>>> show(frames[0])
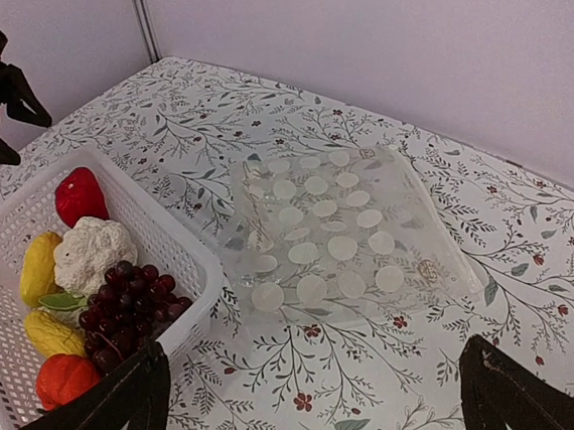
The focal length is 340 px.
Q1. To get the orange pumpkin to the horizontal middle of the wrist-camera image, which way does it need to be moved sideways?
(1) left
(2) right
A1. 2

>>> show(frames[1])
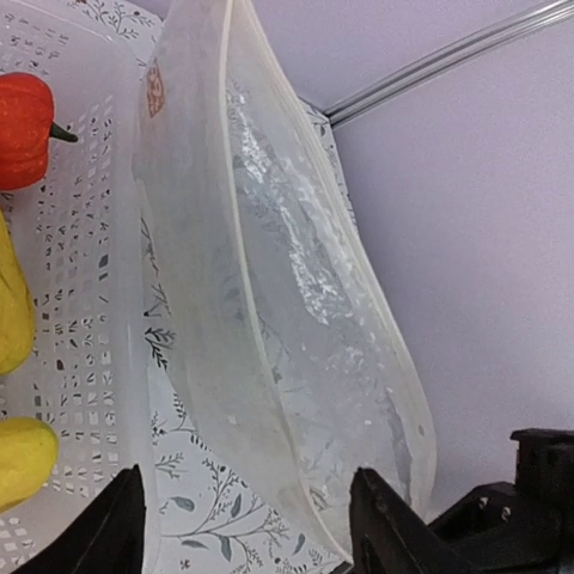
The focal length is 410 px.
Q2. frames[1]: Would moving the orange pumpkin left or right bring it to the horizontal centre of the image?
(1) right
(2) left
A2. 1

